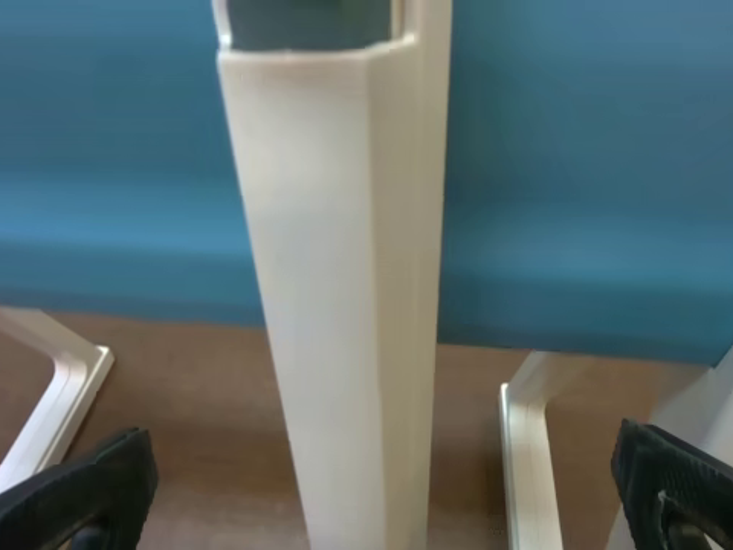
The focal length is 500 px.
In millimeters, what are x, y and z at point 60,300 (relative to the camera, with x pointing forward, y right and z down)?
(113, -68, 6)

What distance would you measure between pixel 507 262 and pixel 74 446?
325mm

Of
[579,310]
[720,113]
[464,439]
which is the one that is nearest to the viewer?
[720,113]

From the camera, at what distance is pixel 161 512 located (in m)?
0.288

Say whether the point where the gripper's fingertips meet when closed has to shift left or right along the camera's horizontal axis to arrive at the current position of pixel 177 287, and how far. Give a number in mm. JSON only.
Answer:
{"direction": "left", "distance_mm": 44}

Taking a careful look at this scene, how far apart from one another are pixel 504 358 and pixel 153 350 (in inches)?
9.89

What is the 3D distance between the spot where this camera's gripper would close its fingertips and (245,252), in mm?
46

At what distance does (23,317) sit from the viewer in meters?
0.276

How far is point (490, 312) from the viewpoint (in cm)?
10.1

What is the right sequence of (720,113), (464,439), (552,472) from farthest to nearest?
1. (464,439)
2. (552,472)
3. (720,113)

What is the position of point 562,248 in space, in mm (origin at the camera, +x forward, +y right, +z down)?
(93, 37, -5)

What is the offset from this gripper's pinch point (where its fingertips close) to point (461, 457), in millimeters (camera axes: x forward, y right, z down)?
(205, 54, 81)

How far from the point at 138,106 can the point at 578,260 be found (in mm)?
84

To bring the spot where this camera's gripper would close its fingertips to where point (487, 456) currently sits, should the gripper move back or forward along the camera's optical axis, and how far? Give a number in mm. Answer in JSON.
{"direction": "forward", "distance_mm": 205}

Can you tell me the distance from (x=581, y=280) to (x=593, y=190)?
18mm

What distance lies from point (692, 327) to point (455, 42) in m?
0.070

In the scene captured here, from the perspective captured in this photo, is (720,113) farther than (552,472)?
No

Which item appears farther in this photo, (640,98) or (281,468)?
(281,468)

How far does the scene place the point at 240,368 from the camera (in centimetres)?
35.1

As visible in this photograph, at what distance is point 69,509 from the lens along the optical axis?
0.248 feet

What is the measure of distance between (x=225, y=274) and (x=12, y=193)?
4.5cm

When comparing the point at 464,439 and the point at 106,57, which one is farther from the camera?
the point at 464,439

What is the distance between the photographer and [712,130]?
0.077m

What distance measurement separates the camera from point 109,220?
0.337 feet

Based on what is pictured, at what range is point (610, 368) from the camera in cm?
34.2

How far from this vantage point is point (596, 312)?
9.7 cm

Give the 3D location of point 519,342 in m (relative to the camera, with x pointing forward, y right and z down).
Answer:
(0.105, 0.033, 0.014)
